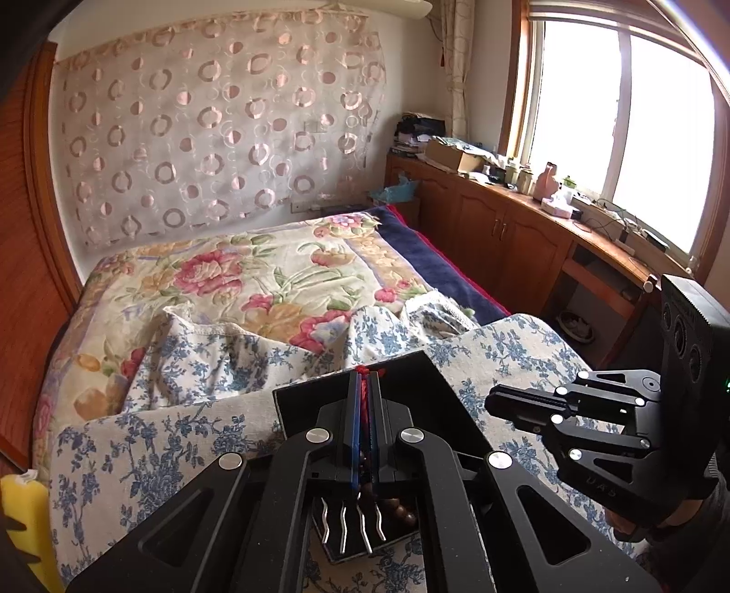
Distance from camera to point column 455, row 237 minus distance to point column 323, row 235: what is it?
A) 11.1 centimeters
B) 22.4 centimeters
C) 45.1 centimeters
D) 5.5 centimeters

C

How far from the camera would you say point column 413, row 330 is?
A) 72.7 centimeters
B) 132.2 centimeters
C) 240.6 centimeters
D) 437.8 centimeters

A

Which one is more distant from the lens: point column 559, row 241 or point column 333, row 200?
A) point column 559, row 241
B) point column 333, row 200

B

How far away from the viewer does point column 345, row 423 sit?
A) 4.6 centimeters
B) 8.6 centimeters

B

